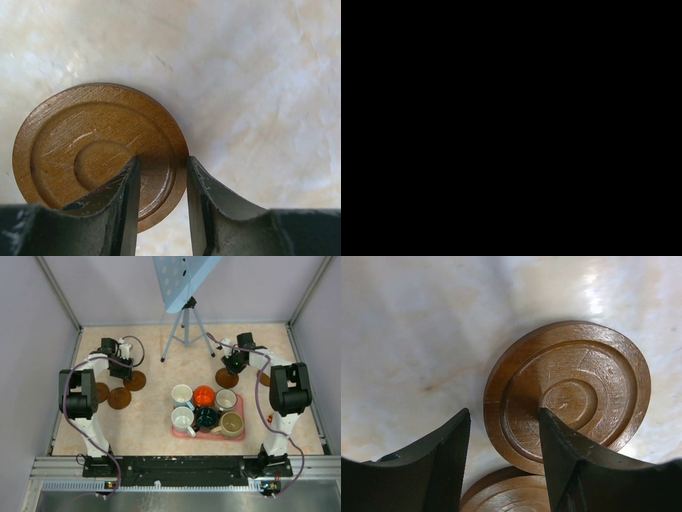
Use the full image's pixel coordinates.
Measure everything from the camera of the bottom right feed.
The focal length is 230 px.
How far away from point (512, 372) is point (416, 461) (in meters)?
0.083

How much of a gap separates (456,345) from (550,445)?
0.077m

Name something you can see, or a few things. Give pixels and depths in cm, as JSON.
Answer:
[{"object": "pale marbled tabletop", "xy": [370, 336], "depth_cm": 12.5}]

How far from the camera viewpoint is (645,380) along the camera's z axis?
15.2cm

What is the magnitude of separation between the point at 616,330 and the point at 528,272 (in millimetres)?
65

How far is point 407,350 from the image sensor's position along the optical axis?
13.1cm

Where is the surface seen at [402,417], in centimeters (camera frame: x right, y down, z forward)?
(-7.1, 2.2, 14.7)

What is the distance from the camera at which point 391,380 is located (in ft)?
0.448

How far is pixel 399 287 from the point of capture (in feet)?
0.387

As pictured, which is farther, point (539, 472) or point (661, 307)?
point (539, 472)

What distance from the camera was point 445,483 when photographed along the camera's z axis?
0.280ft

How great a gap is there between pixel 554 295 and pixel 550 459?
8.9cm

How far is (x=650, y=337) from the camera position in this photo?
0.149 meters

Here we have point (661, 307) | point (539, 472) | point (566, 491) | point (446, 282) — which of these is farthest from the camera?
point (539, 472)

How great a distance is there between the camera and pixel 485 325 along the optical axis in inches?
5.18

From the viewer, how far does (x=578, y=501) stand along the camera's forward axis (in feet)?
0.239

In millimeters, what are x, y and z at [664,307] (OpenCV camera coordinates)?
(94, -47, 143)

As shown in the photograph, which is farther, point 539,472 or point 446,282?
point 539,472
